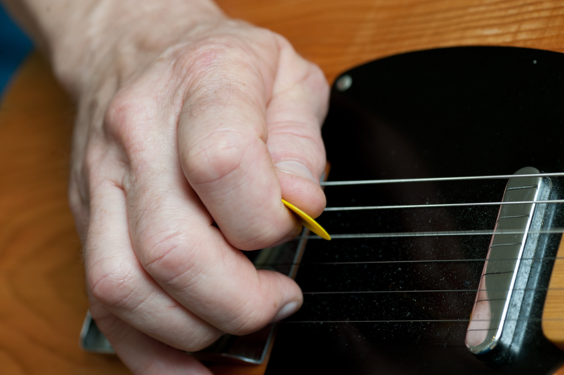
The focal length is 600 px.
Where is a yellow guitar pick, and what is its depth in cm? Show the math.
Position in the image: (308, 221)
Endpoints: (282, 199), (329, 239)
Size in pixels = √((329 - 282)² + (239 - 199)²) = 62 px
Physical size ≈ 1.8 cm
Distance from the camera = focal length × physical size / size in pixels = 600 × 1.8 / 62 = 17.4 cm
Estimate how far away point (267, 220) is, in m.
0.17
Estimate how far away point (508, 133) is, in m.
0.18
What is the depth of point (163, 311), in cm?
17.5
